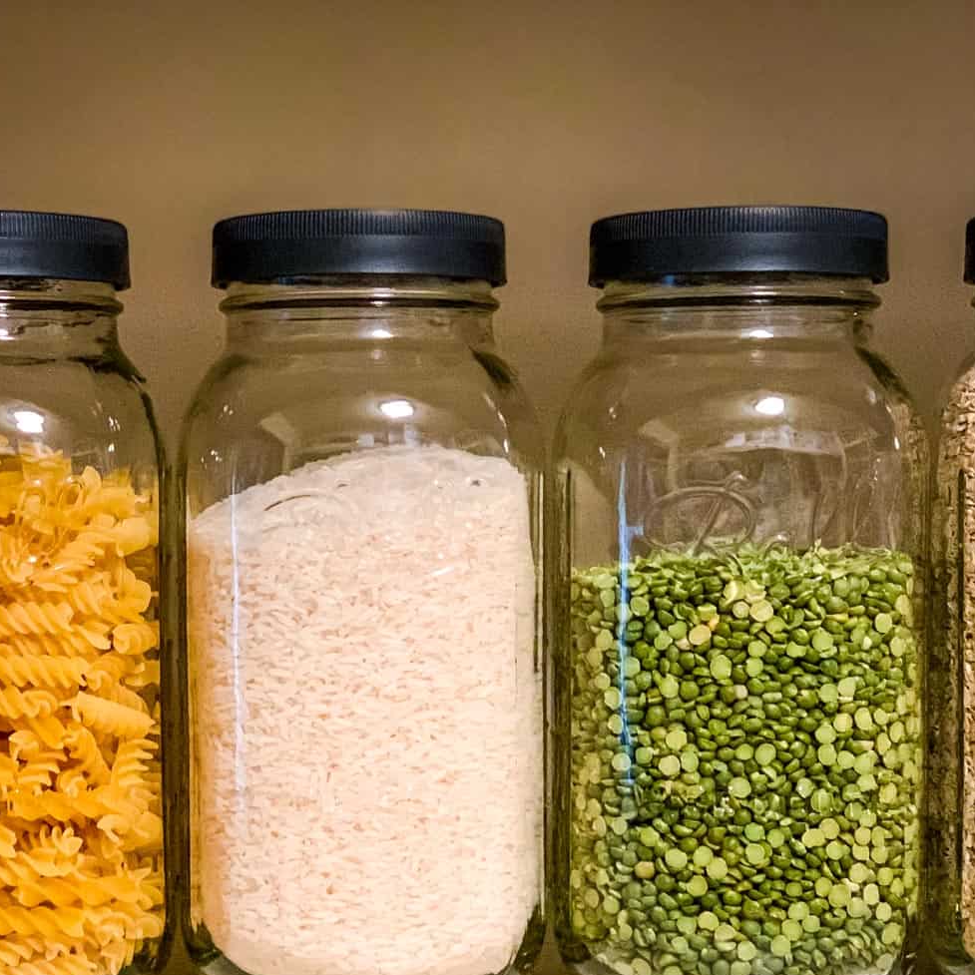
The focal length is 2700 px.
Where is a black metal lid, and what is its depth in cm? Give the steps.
Position in the image: (738, 243)
Edges: (590, 245), (887, 241)
Span in the image = √((887 − 590)² + (245 − 241)²) = 297 px
Real span ≈ 8.8 cm
Depth = focal length × real span / span in the image = 2700 × 8.8 / 297 = 80.0 cm
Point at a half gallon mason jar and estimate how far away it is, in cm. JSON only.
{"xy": [738, 627], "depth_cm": 79.6}
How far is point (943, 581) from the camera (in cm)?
83.8
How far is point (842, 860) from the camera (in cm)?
80.3
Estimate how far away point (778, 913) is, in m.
0.800
